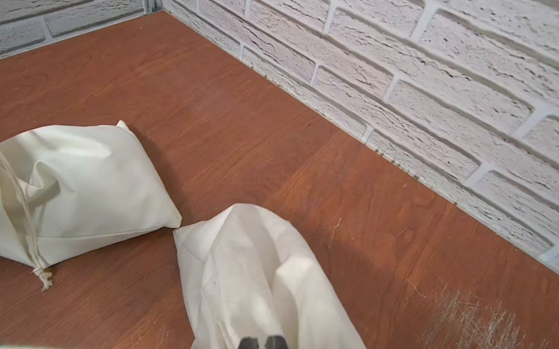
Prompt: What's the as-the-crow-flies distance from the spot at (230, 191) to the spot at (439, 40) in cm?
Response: 33.9 cm.

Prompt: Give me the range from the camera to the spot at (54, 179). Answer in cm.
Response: 31.2 cm.

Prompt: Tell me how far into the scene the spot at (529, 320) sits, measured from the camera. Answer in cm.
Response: 37.5 cm.

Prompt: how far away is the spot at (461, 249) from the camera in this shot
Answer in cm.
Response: 42.4 cm.

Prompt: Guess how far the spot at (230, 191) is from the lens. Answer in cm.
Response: 42.0 cm.

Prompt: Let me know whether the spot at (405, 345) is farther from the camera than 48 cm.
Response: No.

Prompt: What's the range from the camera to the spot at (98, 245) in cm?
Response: 31.5 cm.

